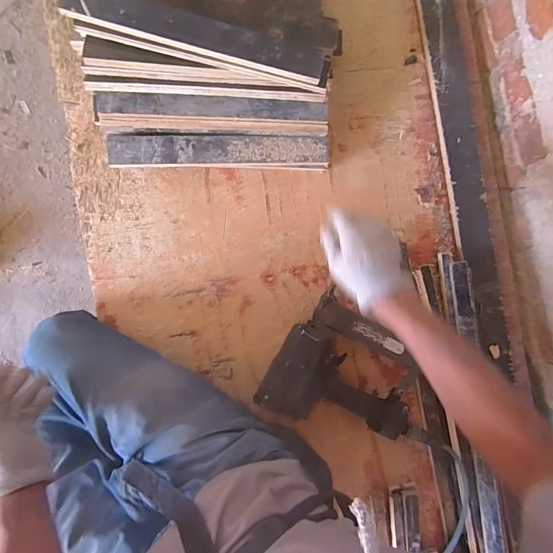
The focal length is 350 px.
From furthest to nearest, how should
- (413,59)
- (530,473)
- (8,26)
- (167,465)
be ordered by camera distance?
(8,26), (413,59), (167,465), (530,473)

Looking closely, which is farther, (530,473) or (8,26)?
(8,26)

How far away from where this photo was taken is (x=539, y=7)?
0.590 metres

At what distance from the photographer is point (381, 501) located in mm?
674

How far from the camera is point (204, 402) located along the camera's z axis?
537 millimetres

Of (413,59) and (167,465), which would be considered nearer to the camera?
(167,465)

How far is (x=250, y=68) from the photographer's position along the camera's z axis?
0.529 metres

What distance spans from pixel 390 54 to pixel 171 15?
0.412 metres

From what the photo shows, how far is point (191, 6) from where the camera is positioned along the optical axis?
0.567m

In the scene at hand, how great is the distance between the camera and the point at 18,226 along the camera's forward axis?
1.201m

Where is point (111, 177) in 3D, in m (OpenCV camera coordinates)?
(-0.288, -0.173, 0.618)

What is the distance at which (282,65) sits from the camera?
519 millimetres

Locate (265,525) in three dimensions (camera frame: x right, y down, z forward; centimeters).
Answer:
(-1.3, 29.3, 41.6)

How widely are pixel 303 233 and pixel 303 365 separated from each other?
9.37 inches

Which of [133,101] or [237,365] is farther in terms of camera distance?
[237,365]

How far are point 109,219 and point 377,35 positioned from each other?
1.993 feet

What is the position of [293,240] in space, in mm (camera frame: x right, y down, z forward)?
(32, -66, 654)

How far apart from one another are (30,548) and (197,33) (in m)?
0.677

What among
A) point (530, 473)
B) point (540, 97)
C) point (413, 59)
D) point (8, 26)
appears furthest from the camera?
point (8, 26)

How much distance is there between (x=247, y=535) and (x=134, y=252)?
1.501ft

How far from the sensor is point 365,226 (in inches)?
18.12

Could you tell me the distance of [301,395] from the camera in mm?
594

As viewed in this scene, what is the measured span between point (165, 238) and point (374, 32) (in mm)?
556
